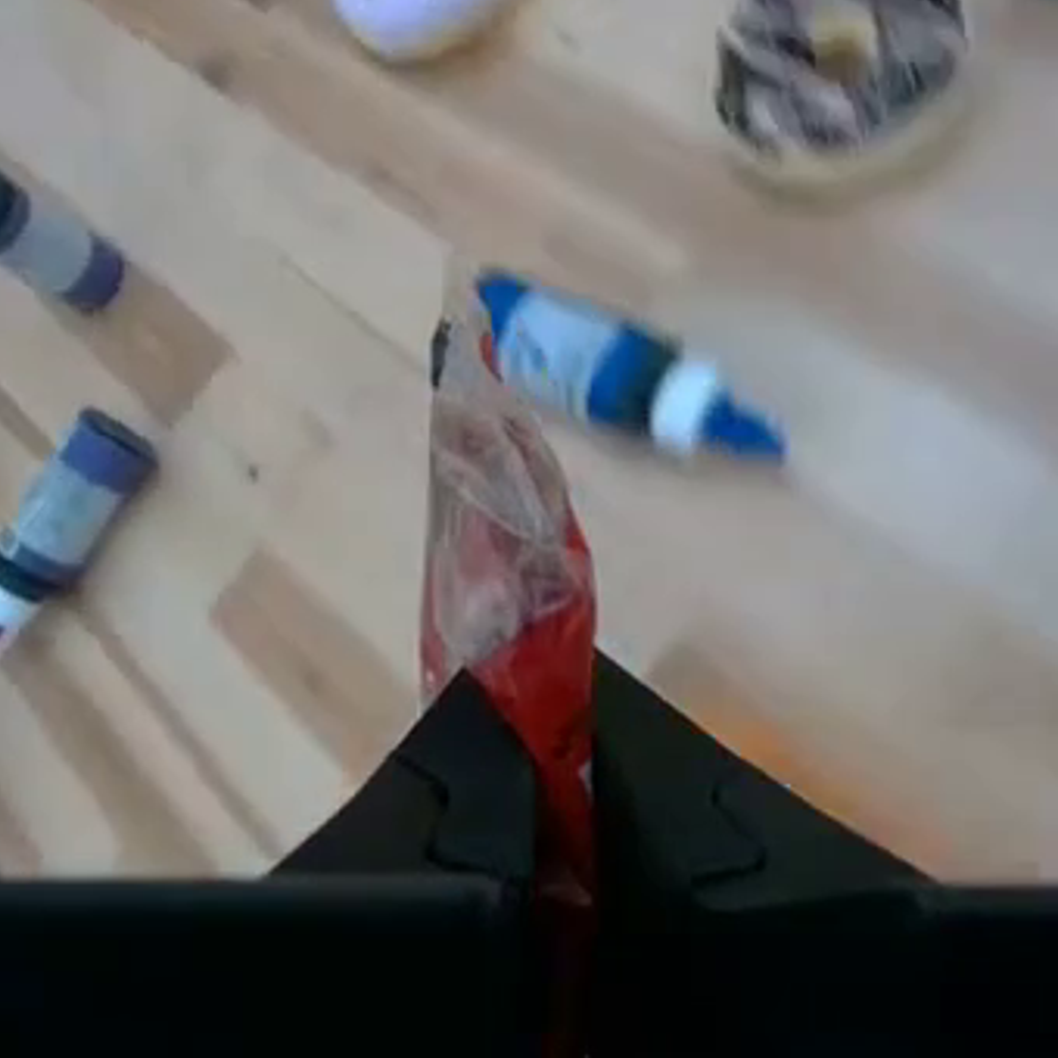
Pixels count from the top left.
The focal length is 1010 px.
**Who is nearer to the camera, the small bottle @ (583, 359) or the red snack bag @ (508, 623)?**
the red snack bag

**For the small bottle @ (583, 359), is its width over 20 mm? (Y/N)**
Y

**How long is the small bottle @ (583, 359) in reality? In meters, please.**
0.102 m

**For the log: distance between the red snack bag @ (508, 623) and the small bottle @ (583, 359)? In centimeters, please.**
24.4 cm

